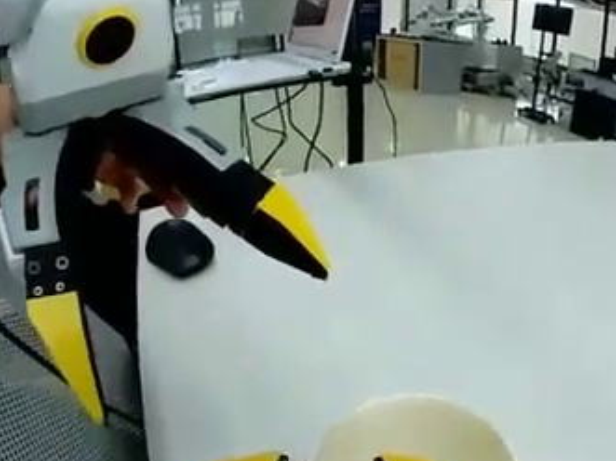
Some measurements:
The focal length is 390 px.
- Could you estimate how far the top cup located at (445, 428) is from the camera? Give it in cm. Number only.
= 13.7
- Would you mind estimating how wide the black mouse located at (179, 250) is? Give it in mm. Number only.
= 59
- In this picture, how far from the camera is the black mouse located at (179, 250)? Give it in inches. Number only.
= 15.7
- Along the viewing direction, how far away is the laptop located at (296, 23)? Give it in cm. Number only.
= 73.4
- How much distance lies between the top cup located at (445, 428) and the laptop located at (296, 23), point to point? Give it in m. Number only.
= 0.857
